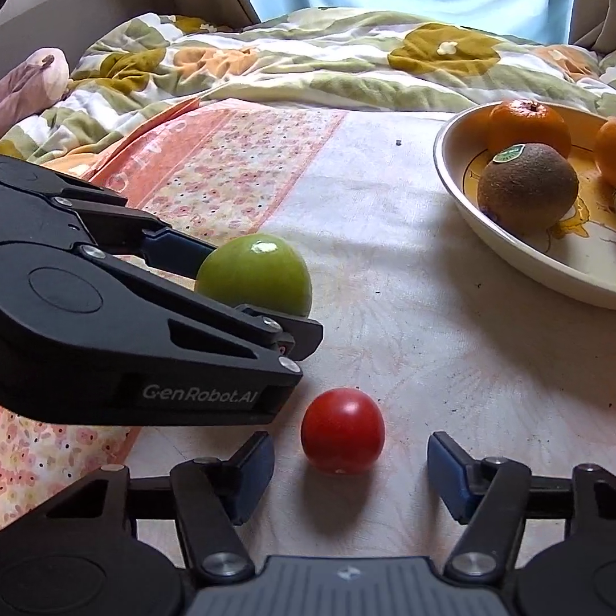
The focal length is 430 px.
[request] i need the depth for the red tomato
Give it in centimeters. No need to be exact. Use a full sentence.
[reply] From where the picture was taken, the red tomato is about 13 centimetres away.
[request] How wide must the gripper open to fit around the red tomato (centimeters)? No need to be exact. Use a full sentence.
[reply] The red tomato is approximately 3 centimetres in width.
